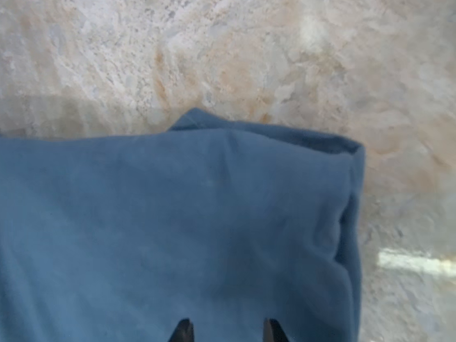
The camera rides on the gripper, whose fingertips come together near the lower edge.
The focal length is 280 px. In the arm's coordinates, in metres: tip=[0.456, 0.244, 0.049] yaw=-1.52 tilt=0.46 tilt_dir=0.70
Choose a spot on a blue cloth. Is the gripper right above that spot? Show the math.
Blue cloth: pixel (133, 229)
Spot straight below the gripper: (255, 294)
Gap right in the picture ≈ -0.059 m
Gap up in the picture ≈ 0.023 m
Picture right, in the arm's axes = (cos(yaw), sin(yaw)) = (cos(-1.52), sin(-1.52)) = (0.051, -0.999)
Picture up, in the arm's axes = (-sin(yaw), cos(yaw)) = (0.999, 0.051)
Move = gap right × picture right + gap up × picture up = -0.059 × (0.051, -0.999) + 0.023 × (0.999, 0.051) = (0.020, 0.060) m
New position = tip + move = (0.456, 0.244) + (0.020, 0.060) = (0.476, 0.304) m
Distance to move = √(0.020² + 0.060²) = 0.063 m
Lined up (within 0.02 m)? 0.063 ≥ 0.02, so no
